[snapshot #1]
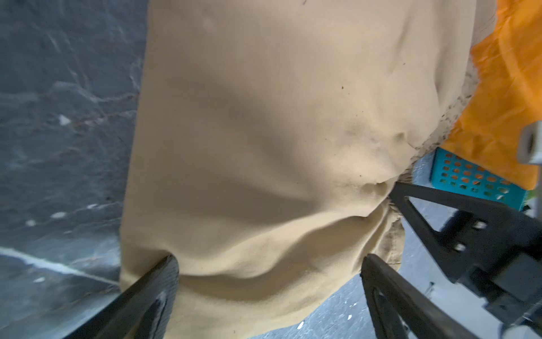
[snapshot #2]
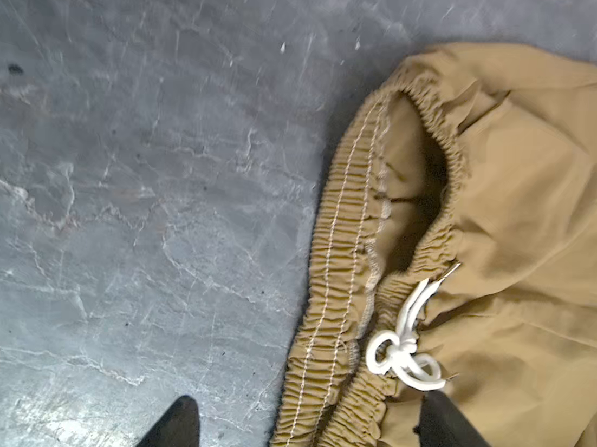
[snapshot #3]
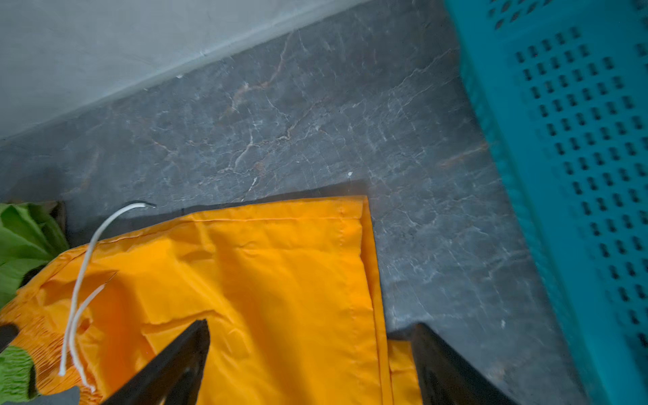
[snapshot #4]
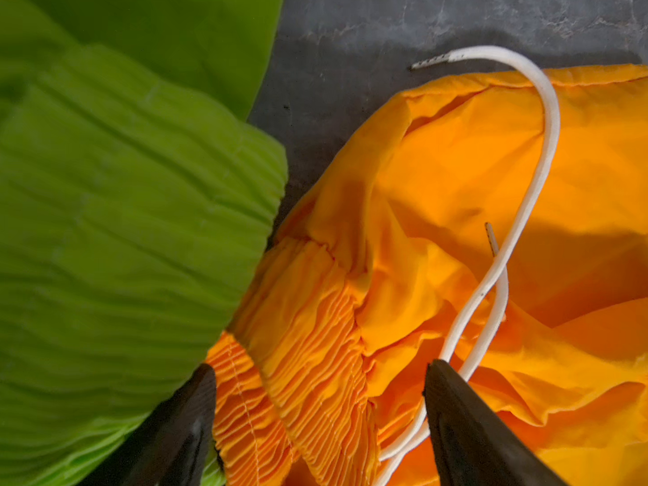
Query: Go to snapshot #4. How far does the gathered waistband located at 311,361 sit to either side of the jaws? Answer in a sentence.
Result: The TCP must translate sideways to align with the gathered waistband located at 311,361, by 0.2 cm to the left.
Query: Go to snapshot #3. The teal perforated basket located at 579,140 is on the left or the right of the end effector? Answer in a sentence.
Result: Relative to my fingers, the teal perforated basket located at 579,140 is on my right.
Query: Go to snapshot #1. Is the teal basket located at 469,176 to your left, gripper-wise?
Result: nope
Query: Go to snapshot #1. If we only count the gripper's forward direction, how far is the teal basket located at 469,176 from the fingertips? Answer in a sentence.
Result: Along the gripper's pointing direction, the teal basket located at 469,176 lies ahead of the fingertips by 17.7 cm.
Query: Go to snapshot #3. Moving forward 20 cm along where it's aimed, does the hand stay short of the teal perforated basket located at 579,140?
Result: nope
